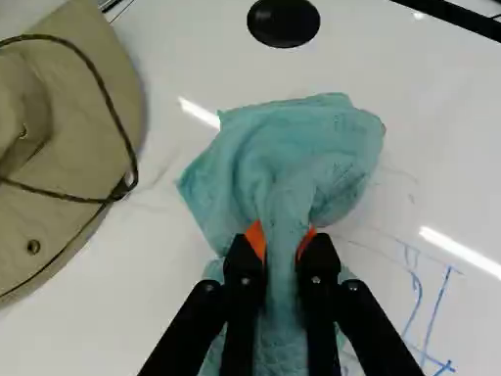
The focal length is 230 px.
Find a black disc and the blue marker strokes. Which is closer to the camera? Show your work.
Black disc: at (284, 20), depth ≈ 28.5 cm
Blue marker strokes: at (432, 320), depth ≈ 18.7 cm
Comparison: 18.7 < 28.5
Closer to the camera: blue marker strokes
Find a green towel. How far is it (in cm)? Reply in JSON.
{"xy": [295, 154], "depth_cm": 15.0}
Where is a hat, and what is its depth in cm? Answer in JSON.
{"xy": [45, 130], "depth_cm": 20.7}
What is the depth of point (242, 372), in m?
0.086
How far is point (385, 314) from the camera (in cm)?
10.8
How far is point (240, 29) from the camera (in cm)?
28.2
